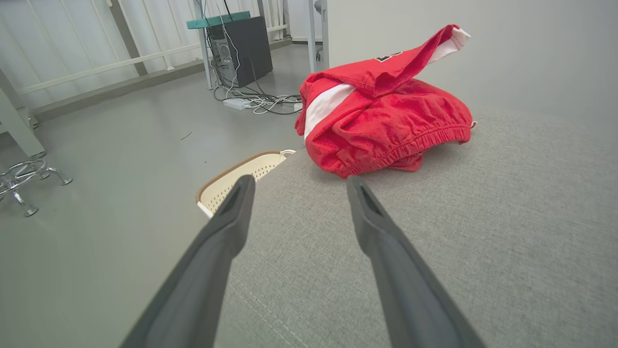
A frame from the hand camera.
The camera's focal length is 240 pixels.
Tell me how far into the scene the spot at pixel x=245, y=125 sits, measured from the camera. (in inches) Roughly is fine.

Looks like 49 inches.

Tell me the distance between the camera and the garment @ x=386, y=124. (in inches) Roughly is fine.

Roughly 9 inches.

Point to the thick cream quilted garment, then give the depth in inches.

I don't see any thick cream quilted garment in this image.

